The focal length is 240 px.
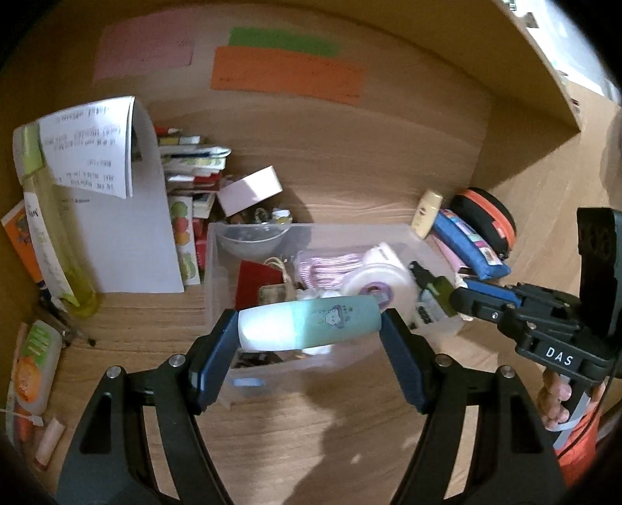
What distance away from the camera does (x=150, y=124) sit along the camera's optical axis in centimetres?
12.3

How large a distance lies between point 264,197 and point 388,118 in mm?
230

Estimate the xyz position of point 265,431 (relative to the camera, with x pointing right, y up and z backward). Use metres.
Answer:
(-0.036, -0.143, -0.148)

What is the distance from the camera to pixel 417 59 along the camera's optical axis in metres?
0.257

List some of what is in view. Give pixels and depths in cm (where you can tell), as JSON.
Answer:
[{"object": "teal bottle", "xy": [308, 324], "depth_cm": 10.6}, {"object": "window strip", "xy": [575, 58]}]

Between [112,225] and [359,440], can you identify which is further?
[112,225]

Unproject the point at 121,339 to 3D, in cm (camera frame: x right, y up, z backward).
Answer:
(-19.3, -9.0, -17.5)

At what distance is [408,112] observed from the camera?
1.034 feet

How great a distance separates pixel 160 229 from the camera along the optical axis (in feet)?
0.644

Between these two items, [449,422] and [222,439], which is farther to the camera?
[222,439]

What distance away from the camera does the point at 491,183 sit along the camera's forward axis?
380mm

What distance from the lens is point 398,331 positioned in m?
0.093

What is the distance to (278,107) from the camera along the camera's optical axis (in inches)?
10.66

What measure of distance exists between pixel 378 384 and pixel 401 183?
0.335 metres

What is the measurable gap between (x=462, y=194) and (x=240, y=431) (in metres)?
0.514

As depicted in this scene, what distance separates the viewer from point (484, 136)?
14.51 inches

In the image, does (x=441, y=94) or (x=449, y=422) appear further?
(x=441, y=94)

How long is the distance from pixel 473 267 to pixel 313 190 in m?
0.293
